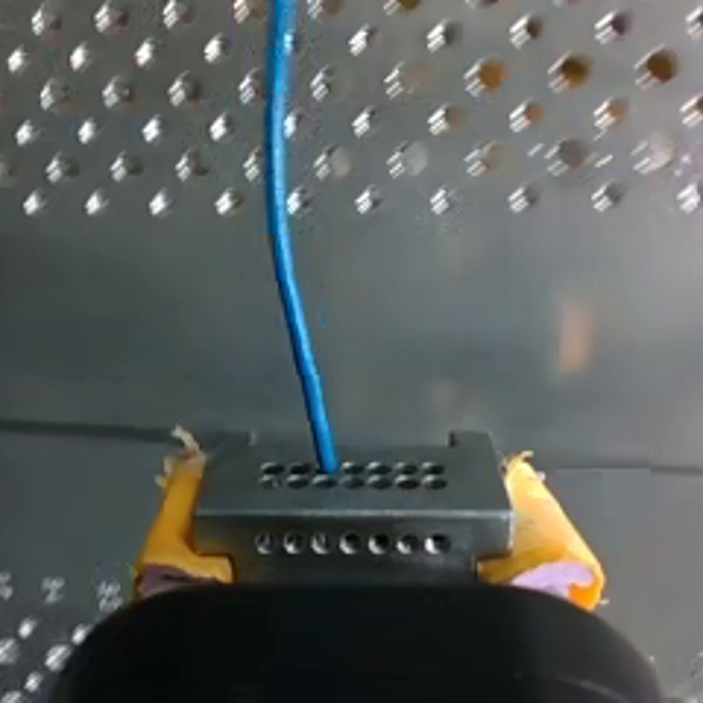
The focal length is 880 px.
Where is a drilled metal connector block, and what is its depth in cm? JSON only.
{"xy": [399, 519], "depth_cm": 11.0}
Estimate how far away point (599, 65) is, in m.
0.211
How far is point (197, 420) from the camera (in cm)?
26.0
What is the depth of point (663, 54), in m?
0.207
